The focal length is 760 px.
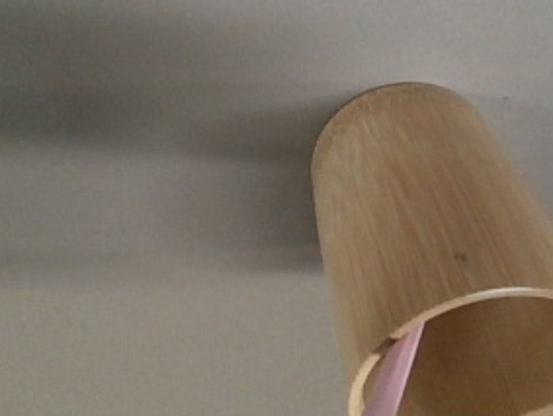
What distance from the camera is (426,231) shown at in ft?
0.722

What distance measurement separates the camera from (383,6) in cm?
27.6

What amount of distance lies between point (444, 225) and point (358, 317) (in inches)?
1.44

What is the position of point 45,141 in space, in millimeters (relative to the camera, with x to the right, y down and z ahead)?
(-88, -26, 304)

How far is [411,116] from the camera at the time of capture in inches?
10.72

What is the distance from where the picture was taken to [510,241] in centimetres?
21.2

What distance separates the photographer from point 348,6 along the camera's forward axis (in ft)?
0.903

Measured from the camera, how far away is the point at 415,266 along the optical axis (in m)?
0.211

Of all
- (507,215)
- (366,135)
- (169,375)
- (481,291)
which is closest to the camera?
(481,291)

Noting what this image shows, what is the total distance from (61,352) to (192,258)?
0.269 feet

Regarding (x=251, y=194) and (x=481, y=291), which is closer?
(x=481, y=291)

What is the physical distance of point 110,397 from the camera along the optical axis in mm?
389

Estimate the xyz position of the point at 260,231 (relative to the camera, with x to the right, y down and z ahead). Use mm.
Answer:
(-6, 10, 334)

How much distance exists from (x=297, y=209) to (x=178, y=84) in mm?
75

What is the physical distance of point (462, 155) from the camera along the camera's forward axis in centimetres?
24.9

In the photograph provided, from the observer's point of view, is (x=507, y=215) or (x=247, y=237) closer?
(x=507, y=215)

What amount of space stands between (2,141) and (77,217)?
0.043 meters

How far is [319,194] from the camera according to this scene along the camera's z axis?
288 millimetres

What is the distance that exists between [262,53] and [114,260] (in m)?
0.116

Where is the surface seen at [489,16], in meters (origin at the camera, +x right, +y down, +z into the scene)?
(0.082, -0.074, 0.279)

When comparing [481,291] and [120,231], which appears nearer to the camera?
[481,291]

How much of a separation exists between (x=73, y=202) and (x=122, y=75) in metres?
0.062

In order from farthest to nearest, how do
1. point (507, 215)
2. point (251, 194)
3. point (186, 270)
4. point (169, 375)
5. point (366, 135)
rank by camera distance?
1. point (169, 375)
2. point (186, 270)
3. point (251, 194)
4. point (366, 135)
5. point (507, 215)
